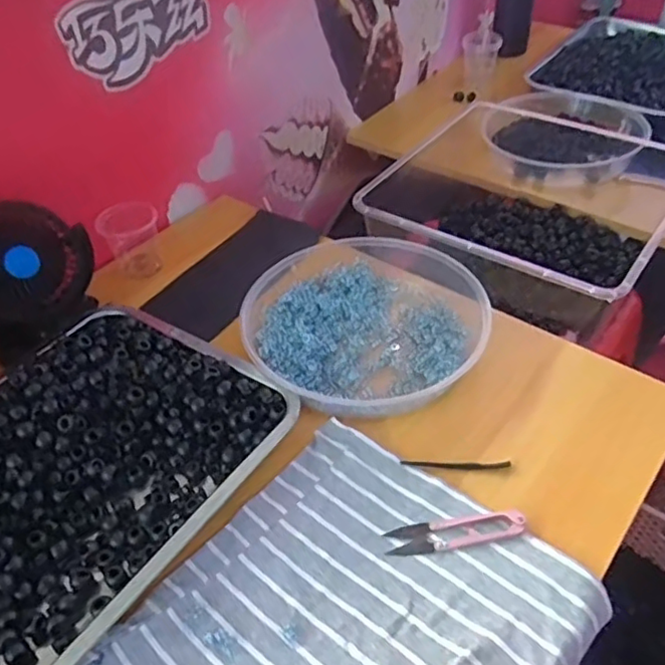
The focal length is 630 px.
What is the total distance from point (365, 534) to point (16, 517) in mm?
255

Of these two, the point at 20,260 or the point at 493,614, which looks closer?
the point at 493,614

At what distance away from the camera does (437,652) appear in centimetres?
39.4

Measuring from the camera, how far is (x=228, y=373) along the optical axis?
53.5cm

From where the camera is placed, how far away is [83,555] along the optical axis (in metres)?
0.453

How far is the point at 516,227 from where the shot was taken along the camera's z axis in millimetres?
801

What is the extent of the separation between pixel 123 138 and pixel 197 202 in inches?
5.59

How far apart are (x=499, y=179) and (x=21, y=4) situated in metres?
0.606

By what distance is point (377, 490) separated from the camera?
483mm

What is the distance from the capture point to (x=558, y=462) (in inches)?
19.43

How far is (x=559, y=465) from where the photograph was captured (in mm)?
492

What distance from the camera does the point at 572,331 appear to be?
0.716 metres

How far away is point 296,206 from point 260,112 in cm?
16.7

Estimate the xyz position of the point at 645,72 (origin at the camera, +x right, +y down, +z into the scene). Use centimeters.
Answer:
(51.0, -42.2, 103.0)

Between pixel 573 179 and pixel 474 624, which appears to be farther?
pixel 573 179

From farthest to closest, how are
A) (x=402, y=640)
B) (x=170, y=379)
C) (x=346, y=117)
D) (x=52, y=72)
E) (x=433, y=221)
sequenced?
1. (x=346, y=117)
2. (x=433, y=221)
3. (x=52, y=72)
4. (x=170, y=379)
5. (x=402, y=640)

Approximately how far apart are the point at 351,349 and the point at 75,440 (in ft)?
0.818

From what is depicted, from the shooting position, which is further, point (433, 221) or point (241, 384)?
point (433, 221)

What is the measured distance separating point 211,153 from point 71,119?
19.6cm

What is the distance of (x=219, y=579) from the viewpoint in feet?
1.437

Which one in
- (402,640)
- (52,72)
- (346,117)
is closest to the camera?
(402,640)

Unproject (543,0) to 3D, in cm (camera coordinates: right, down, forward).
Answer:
(50.3, -78.7, 151.8)

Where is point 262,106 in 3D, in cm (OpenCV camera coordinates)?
(-9.1, -29.3, 83.5)
